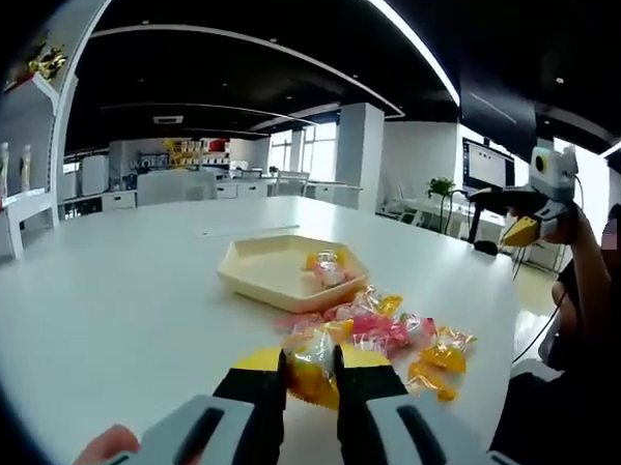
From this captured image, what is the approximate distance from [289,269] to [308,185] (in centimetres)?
278.6

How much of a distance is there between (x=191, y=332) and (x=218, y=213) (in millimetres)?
596

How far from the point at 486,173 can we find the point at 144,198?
1.565 meters

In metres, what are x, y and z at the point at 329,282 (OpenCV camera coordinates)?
(0.024, 0.064, 0.278)

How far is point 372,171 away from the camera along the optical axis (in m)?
4.131

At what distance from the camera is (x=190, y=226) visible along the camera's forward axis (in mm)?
542

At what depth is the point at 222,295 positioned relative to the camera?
0.250m

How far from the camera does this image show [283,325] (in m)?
0.204

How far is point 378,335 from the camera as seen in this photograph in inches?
6.83

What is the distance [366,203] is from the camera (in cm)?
418.8

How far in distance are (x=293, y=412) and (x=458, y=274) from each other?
39.3 cm

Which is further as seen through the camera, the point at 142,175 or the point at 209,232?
the point at 142,175

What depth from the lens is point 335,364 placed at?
0.087 m

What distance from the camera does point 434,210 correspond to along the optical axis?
187.7cm

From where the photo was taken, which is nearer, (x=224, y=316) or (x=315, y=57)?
(x=224, y=316)

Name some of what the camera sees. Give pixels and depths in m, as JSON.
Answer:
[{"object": "round white table", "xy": [128, 297], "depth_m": 0.201}, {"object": "cream hexagonal bowl", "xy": [267, 268], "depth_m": 0.330}, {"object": "yellow-wrapped marshmallow", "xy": [314, 378], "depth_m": 0.082}]

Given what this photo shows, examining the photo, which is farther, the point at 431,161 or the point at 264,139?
the point at 264,139

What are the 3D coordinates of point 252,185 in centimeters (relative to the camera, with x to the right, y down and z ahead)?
(-68.2, -55.1, 247.7)
